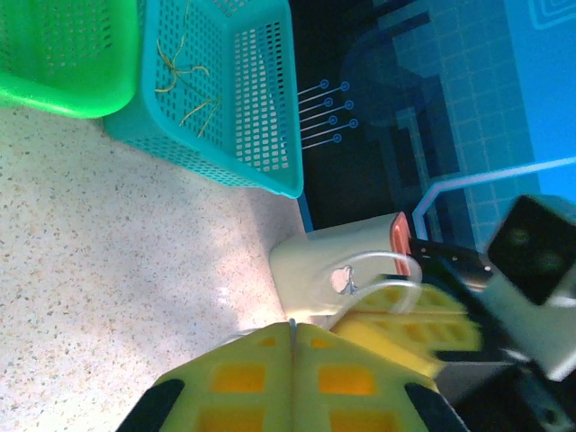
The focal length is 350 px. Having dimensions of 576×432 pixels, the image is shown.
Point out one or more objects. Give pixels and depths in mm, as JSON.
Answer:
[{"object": "teal basket", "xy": [261, 117], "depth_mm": 514}]

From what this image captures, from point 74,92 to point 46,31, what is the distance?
115 mm

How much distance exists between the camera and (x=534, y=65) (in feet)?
1.776

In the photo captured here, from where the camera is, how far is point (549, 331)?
159 millimetres

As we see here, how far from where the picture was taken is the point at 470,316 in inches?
6.45

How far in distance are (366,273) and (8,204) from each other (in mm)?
403

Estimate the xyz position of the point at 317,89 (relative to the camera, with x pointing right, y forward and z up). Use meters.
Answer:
(0.059, 0.705, 0.254)

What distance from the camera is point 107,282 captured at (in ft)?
1.048

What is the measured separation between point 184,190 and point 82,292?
0.169m

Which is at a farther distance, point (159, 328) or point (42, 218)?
point (159, 328)

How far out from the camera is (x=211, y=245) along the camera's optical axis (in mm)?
452

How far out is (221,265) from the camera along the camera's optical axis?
46.2 centimetres

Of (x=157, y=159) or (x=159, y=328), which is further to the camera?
(x=157, y=159)

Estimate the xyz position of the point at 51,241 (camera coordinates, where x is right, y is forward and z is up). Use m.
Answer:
(-0.193, 0.284, -0.021)

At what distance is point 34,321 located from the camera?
10.34 inches

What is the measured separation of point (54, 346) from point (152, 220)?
0.148 m

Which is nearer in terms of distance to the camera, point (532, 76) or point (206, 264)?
point (206, 264)

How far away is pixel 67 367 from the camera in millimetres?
276
